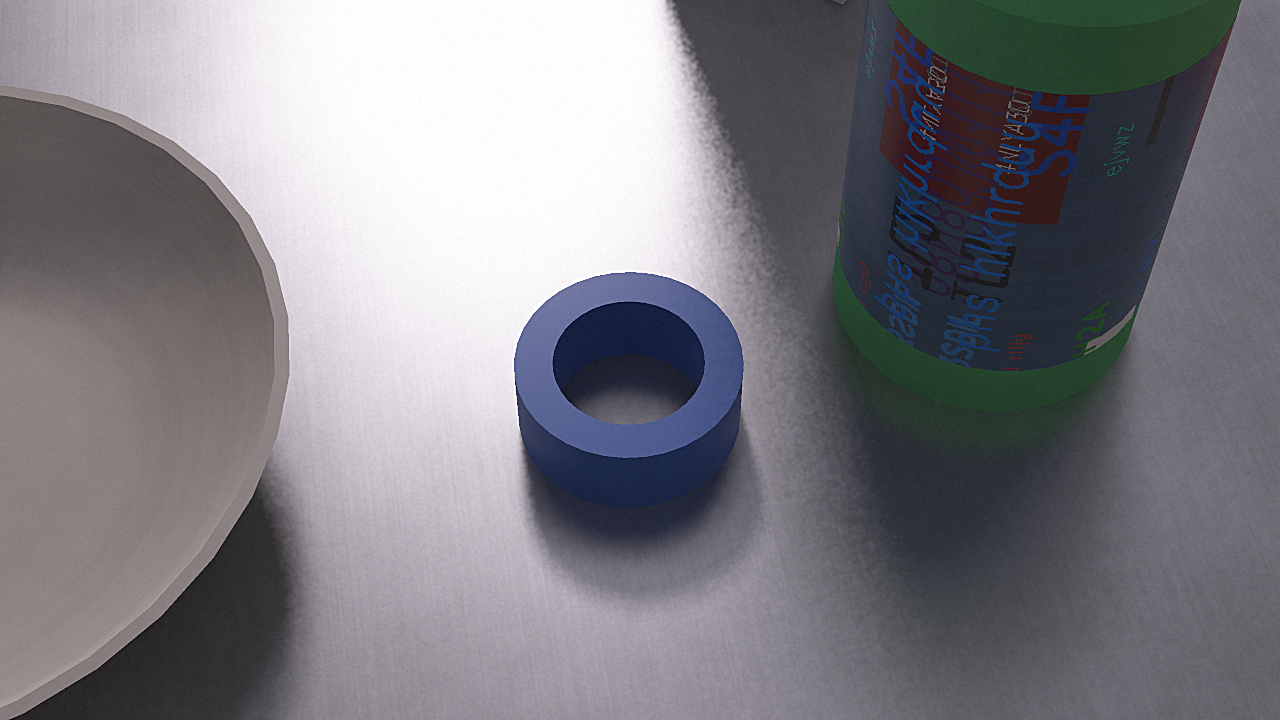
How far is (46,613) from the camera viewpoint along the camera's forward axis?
38.5cm

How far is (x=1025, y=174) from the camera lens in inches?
14.15

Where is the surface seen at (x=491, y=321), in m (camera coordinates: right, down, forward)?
(-0.033, -0.009, 0.436)

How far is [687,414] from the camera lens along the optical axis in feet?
1.30

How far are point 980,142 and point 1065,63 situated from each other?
0.086 feet

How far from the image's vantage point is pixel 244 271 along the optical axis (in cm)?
40.8

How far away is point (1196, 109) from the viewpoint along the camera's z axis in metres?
0.36

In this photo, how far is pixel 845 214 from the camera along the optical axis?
415 millimetres

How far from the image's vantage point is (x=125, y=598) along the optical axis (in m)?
0.38

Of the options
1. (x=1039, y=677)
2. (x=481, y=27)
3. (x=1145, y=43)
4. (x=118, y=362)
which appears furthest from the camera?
(x=481, y=27)

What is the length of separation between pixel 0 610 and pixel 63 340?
0.222 feet

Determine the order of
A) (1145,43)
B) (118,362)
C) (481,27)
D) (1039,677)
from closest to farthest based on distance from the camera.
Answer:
(1145,43) < (1039,677) < (118,362) < (481,27)

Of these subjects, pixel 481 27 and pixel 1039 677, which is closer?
pixel 1039 677

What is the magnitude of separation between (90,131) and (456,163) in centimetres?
8.5

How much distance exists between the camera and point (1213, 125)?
0.47m

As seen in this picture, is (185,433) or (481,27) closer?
(185,433)

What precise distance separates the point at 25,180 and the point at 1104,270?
0.780ft

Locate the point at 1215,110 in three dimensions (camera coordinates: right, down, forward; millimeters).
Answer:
(141, -61, 474)

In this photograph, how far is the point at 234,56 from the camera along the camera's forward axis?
0.49 meters

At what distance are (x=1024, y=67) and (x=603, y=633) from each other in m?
0.14

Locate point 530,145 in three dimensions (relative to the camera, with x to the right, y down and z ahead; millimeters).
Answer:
(-26, -52, 468)

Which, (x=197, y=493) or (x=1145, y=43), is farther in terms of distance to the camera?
(x=197, y=493)

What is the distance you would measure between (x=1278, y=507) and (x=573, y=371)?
15.3 cm
